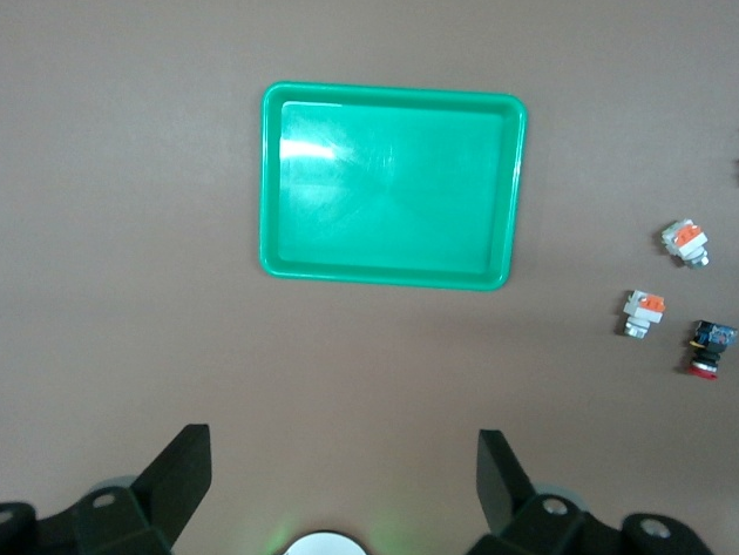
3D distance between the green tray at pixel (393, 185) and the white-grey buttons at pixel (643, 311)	38.1 centimetres
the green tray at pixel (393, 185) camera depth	61.7 centimetres
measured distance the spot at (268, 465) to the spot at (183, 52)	60.0 centimetres
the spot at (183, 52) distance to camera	59.3 centimetres
